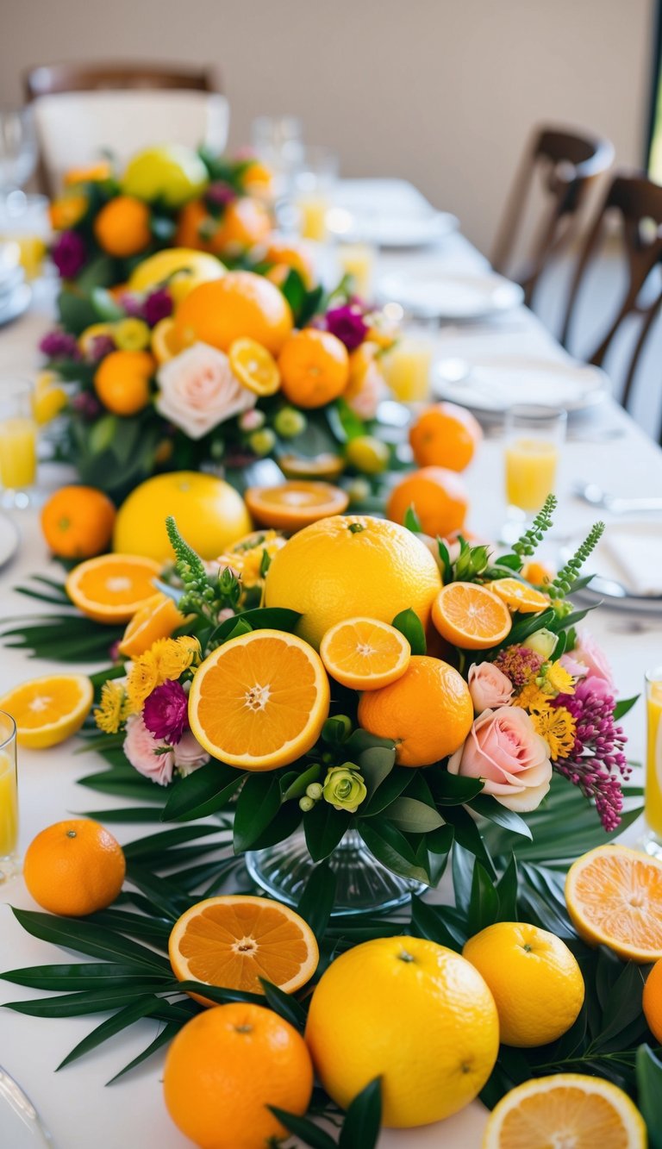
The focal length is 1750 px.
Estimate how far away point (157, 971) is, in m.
1.24
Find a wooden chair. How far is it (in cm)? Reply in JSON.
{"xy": [561, 194], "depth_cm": 306.8}
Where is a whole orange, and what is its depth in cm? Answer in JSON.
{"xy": [234, 313], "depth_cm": 179.9}
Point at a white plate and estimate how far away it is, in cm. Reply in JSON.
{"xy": [517, 384], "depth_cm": 223.8}
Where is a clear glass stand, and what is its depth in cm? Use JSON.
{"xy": [345, 864], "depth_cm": 135.1}
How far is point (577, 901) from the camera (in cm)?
128.1
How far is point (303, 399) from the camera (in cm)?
180.9
